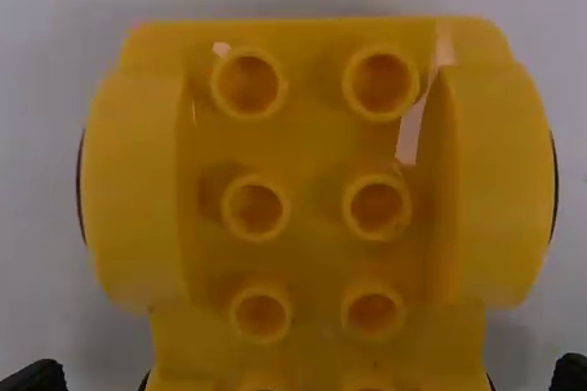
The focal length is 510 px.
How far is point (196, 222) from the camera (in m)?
0.065
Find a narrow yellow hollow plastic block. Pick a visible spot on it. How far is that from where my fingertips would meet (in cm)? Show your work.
Where the fingertips would meet: pixel (310, 386), depth ≈ 9.5 cm
Narrow yellow hollow plastic block: pixel (315, 272), depth ≈ 7.0 cm
Forward = object depth − fingertip depth = 7.0 − 9.5 = -2.5 cm
Right of the fingertips ≈ 0.1 cm
Down from the fingertips ≈ -2.5 cm
Straight-line distance = √(forward² + right² + down²) = √((-2.5)² + 0.1² + (-2.5)²) = 3.5 cm
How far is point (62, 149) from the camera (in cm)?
8.8
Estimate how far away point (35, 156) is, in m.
0.088
